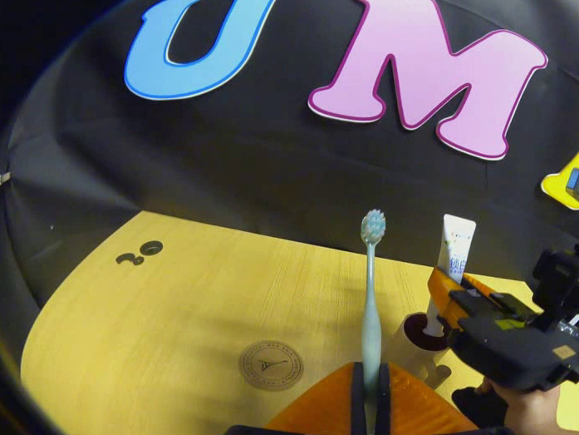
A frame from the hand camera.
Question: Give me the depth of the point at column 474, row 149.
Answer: approx. 383 mm

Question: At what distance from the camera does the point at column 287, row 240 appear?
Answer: approx. 609 mm

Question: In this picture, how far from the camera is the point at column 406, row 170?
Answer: approx. 442 mm

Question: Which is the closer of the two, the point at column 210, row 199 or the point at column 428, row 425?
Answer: the point at column 428, row 425

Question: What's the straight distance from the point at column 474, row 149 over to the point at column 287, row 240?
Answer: approx. 450 mm

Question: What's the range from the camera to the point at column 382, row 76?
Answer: approx. 347 mm

